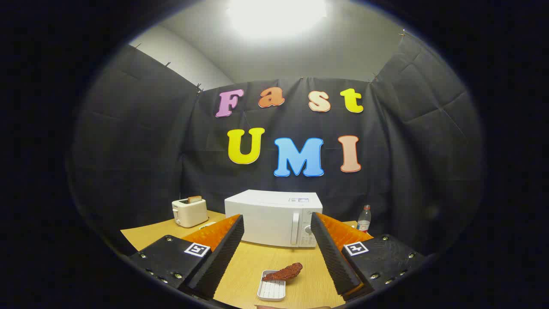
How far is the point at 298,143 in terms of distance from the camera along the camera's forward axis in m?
0.977

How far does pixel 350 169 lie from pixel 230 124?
101.5 cm

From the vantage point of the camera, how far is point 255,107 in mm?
1094

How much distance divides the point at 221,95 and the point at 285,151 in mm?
914

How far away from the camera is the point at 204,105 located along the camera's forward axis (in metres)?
1.165

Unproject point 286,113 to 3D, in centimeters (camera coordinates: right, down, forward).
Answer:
(6.5, -40.8, 103.1)

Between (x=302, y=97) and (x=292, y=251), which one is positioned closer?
(x=292, y=251)

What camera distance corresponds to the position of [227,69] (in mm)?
2006

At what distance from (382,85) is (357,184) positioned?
1.055m

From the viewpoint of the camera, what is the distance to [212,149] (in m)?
1.072

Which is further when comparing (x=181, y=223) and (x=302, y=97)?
(x=302, y=97)

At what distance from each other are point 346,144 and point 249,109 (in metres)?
0.836

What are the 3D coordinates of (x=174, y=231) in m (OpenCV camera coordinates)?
(-0.562, 0.444, 0.506)

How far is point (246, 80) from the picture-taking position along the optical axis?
235.5 centimetres

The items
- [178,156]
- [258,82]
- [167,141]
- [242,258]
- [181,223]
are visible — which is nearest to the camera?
[242,258]

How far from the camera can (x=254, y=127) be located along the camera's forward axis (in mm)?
1057

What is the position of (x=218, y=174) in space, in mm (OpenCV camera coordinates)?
(-466, 133, 1031)

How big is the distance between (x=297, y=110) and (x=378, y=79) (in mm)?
935

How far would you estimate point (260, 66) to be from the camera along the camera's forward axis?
198.2 centimetres

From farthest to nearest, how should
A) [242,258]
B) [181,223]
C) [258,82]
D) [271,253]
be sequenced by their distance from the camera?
[258,82]
[181,223]
[271,253]
[242,258]

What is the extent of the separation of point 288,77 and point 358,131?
0.851m

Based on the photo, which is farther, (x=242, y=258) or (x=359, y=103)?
(x=359, y=103)

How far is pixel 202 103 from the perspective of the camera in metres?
1.170
